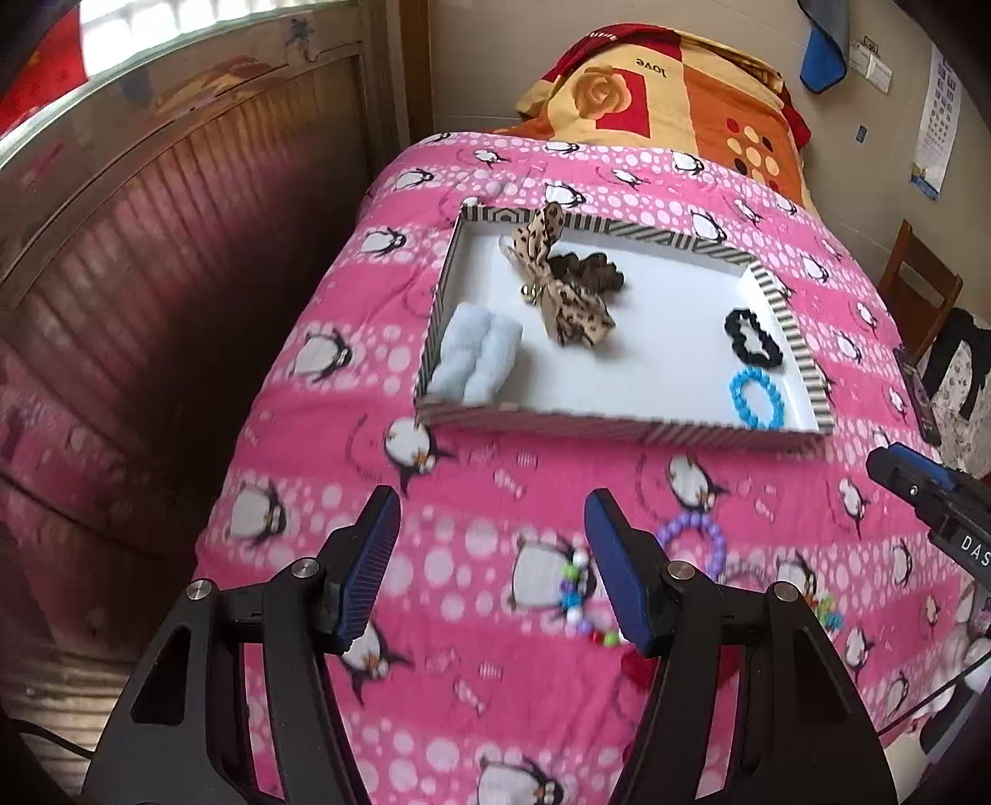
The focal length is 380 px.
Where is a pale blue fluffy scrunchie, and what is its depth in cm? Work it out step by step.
Position in the image: (477, 360)
Opposite edges: (440, 348), (510, 371)
Size in pixels = sqrt((510 - 440)**2 + (371 - 348)**2) = 74 px
Real size ~ 4.6 cm
Depth = focal length * real size / size in pixels = 380 * 4.6 / 74 = 23.6 cm
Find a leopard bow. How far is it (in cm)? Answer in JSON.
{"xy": [554, 285], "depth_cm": 29.6}
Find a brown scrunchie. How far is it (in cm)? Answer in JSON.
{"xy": [589, 273], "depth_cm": 30.4}
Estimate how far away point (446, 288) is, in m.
0.288
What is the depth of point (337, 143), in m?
0.454
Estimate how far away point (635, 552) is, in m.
0.083
